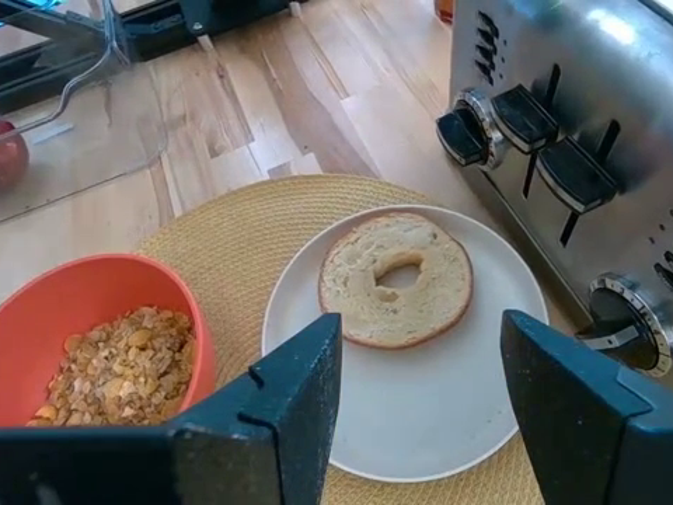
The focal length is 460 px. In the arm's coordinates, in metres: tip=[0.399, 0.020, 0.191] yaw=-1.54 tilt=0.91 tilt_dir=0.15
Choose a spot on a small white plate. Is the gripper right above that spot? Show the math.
Small white plate: at (425, 418)
Spot straight below the gripper: (447, 447)
Offset right in the image ≈ -0.012 m
Offset up in the image ≈ 0.017 m
Image right, in the arm's axes = (cos(yaw), sin(yaw)) = (cos(-1.54), sin(-1.54)) = (0.031, -1.000)
Image up, in the arm's axes = (-sin(yaw), cos(yaw)) = (1.000, 0.031)
Move = offset right · image right + offset up · image up = -0.012 · (0.031, -1.000) + 0.017 · (1.000, 0.031) = (0.017, 0.013) m
Goal = tip + move = (0.399, 0.020) + (0.017, 0.013) = (0.416, 0.033) m
Length of the move = √(0.017² + 0.013²) = 0.021 m
Lined up (within 0.02 m)? 0.021 ≥ 0.02, so no
